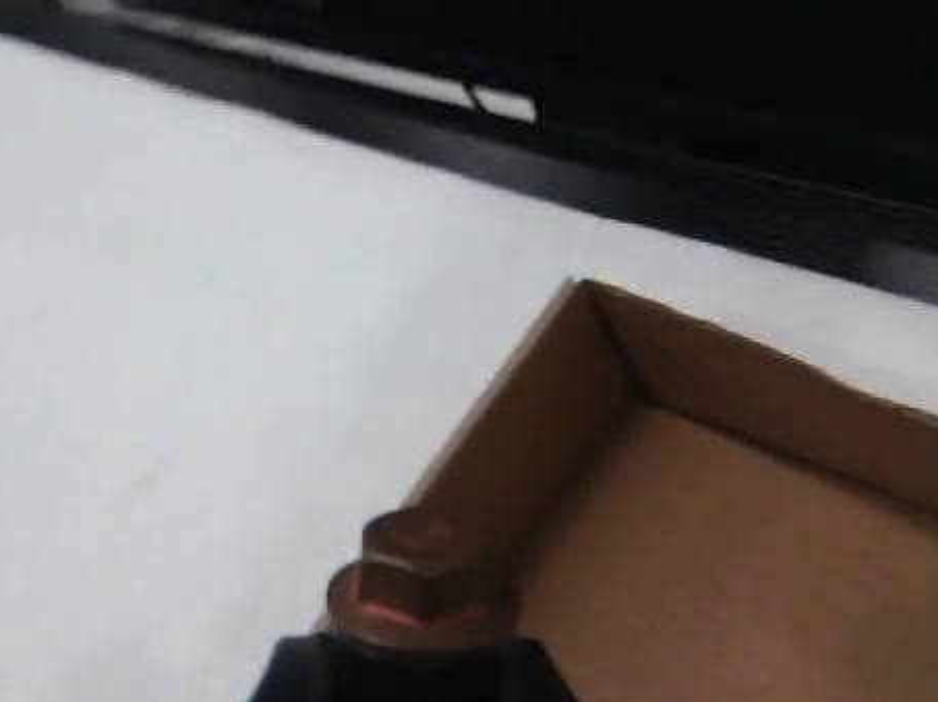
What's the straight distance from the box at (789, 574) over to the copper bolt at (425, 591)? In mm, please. About 148 millimetres
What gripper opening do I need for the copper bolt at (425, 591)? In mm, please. About 19 millimetres
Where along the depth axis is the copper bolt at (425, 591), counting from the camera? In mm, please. About 105 millimetres
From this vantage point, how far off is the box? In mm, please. About 226 millimetres
